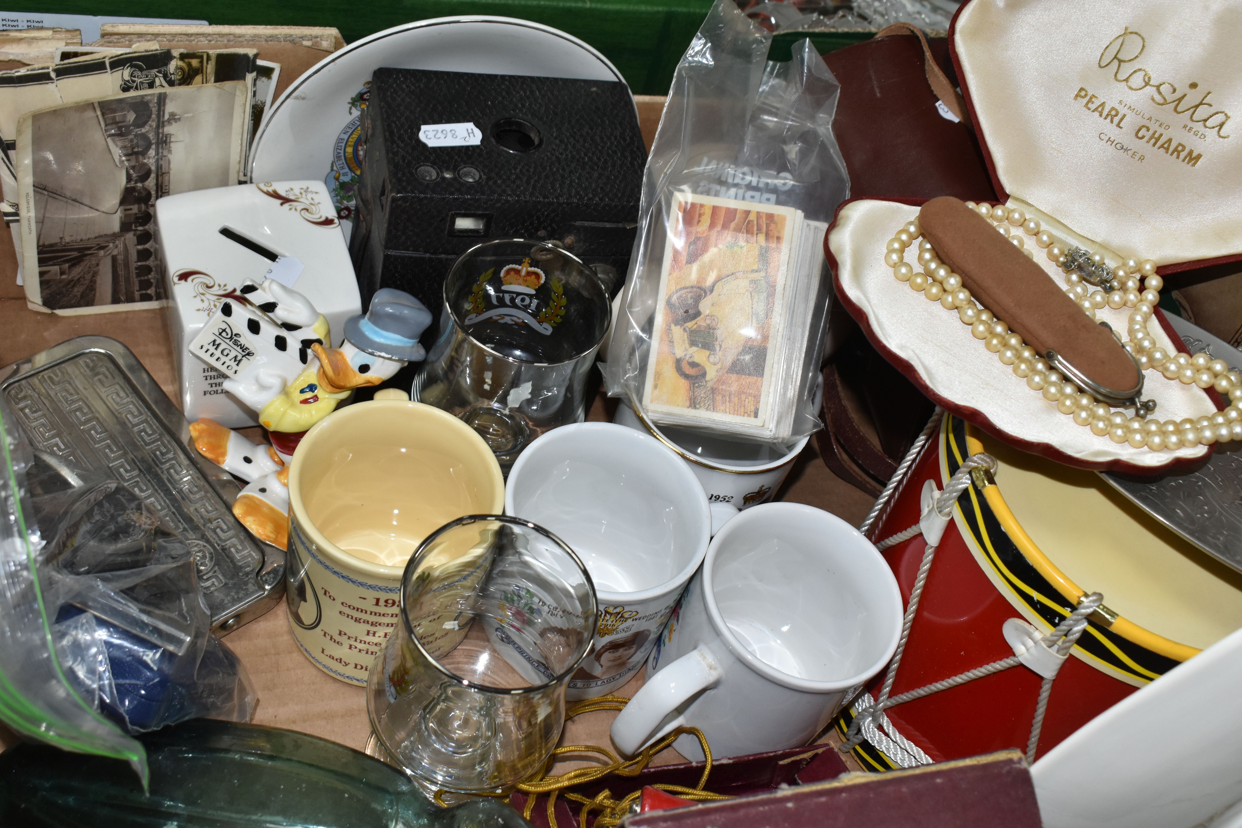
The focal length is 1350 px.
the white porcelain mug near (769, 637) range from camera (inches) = 22.3
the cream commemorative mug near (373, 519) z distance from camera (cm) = 54.6
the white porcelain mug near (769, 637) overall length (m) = 0.125
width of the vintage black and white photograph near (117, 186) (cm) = 9.1
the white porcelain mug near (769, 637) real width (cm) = 7.8
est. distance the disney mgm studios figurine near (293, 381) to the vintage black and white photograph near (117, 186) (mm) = 122
